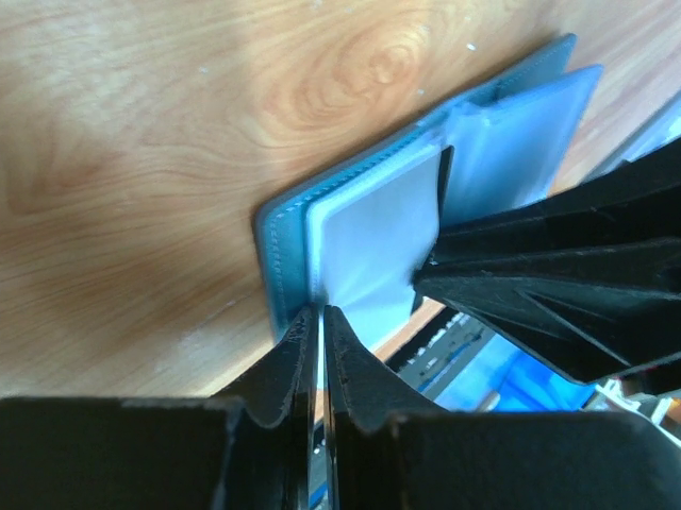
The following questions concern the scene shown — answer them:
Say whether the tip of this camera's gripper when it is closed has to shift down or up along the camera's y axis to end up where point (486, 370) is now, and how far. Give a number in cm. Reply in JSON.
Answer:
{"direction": "down", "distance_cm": 12.1}

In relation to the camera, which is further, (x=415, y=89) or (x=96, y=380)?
(x=415, y=89)

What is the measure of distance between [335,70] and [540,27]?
0.109m

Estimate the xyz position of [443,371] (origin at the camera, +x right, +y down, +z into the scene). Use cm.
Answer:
(7.9, 9.0, 35.8)

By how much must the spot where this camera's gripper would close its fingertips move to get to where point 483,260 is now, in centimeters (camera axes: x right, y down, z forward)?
(5.7, -1.7, 1.5)

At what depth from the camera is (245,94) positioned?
9.1 cm

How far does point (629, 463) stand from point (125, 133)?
0.081 metres

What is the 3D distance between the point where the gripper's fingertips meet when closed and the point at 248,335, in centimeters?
2.4

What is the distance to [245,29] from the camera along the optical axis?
8.4 cm

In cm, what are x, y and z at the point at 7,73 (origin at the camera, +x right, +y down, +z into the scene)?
(-4.5, -2.5, 6.1)

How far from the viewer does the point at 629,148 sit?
458 mm

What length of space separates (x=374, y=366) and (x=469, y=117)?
0.304 feet

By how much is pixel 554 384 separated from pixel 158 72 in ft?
2.490

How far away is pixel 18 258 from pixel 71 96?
1.13 inches

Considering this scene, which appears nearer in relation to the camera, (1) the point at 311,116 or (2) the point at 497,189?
(1) the point at 311,116

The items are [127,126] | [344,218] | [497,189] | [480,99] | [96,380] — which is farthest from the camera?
[497,189]

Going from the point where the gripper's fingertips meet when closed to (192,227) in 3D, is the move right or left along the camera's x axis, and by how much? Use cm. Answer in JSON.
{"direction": "left", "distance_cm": 2.6}

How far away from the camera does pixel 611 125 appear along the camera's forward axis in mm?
345

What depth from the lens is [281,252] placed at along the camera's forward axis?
12.1 centimetres

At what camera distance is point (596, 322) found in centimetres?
16.6

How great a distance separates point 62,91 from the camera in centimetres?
6.7

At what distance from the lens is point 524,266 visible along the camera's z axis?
0.156 meters

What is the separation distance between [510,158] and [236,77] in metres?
0.122

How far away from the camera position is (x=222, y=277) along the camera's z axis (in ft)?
0.379

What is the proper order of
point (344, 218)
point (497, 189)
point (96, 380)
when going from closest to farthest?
point (96, 380)
point (344, 218)
point (497, 189)

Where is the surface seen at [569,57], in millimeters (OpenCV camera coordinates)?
(104, -89, 211)

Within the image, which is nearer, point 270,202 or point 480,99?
point 270,202
